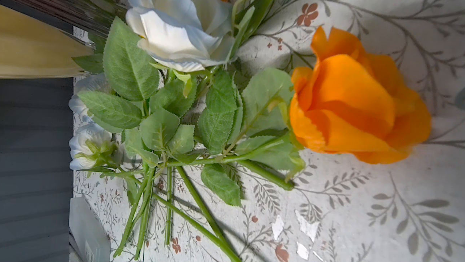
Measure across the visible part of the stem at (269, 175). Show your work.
Real size ≈ 4.8 cm
Edges: (242, 160), (293, 188)
Size in pixels = sqrt((293 - 242)^2 + (188 - 160)^2) = 58 px
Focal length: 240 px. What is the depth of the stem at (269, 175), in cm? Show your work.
Distance = focal length * real size / size in pixels = 240 * 4.8 / 58 = 19.9 cm
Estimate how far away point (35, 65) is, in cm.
37.3
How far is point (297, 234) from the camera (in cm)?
17.8
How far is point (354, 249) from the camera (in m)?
0.150
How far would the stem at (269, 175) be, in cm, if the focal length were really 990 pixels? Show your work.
Distance = focal length * real size / size in pixels = 990 * 4.8 / 58 = 81.9 cm
